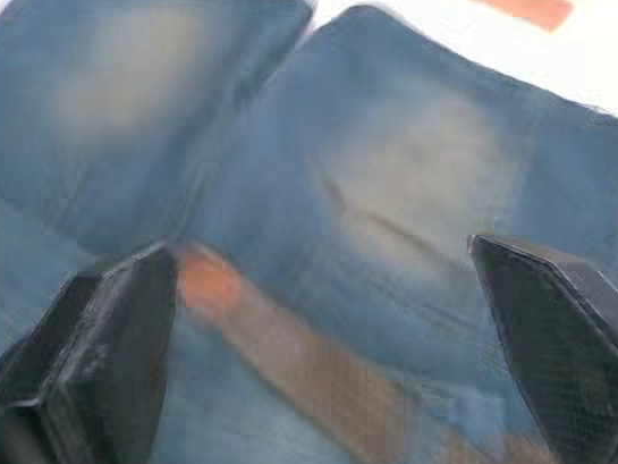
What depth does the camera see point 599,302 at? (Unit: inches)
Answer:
2.7
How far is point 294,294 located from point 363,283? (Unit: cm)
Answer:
4.0
